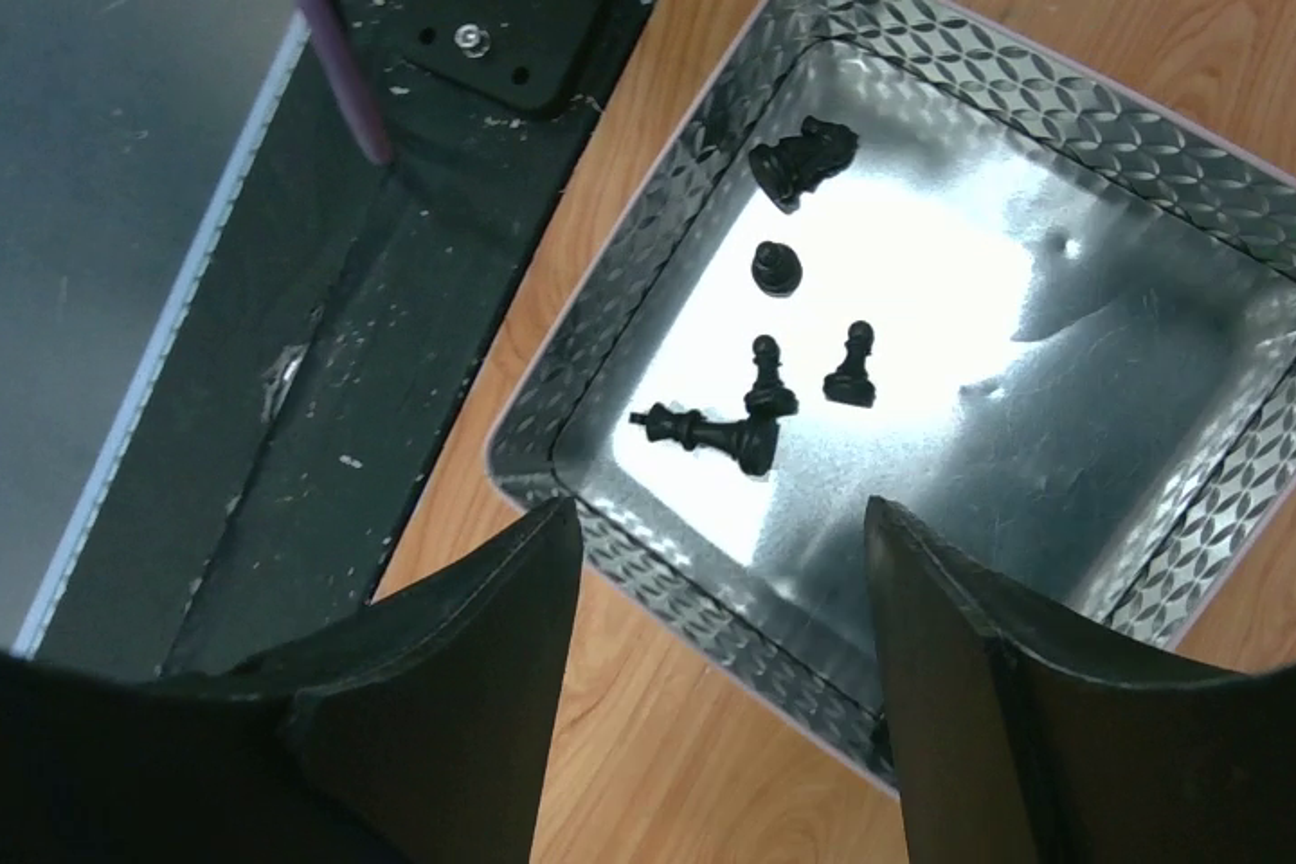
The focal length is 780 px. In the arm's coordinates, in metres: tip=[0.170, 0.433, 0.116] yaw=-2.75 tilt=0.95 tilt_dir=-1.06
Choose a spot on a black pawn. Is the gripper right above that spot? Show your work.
Black pawn: pixel (848, 386)
Where the gripper would land: (758, 503)
Gap right in the picture ≈ 0.029 m
Gap up in the picture ≈ 0.036 m
Picture right, in the arm's axes = (cos(yaw), sin(yaw)) = (cos(-2.75), sin(-2.75)) = (-0.924, -0.382)
Picture up, in the arm's axes = (-sin(yaw), cos(yaw)) = (0.382, -0.924)
Move = gap right × picture right + gap up × picture up = 0.029 × (-0.924, -0.382) + 0.036 × (0.382, -0.924) = (-0.013, -0.044) m
New position = tip + move = (0.170, 0.433) + (-0.013, -0.044) = (0.157, 0.389) m
Length of the move = √((-0.013)² + (-0.044)²) = 0.046 m
Lined up (within 0.02 m)? 0.046 ≥ 0.02, so no
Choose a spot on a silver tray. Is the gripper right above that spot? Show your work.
Silver tray: pixel (1140, 310)
Where the gripper would land: (758, 503)
Gap right in the picture ≈ 0.113 m
Gap up in the picture ≈ 0.055 m
Picture right, in the arm's axes = (cos(yaw), sin(yaw)) = (cos(-2.75), sin(-2.75)) = (-0.924, -0.382)
Picture up, in the arm's axes = (-sin(yaw), cos(yaw)) = (0.382, -0.924)
Move = gap right × picture right + gap up × picture up = 0.113 × (-0.924, -0.382) + 0.055 × (0.382, -0.924) = (-0.083, -0.094) m
New position = tip + move = (0.170, 0.433) + (-0.083, -0.094) = (0.087, 0.339) m
Length of the move = √((-0.083)² + (-0.094)²) = 0.125 m
Lined up (within 0.02 m)? 0.125 ≥ 0.02, so no
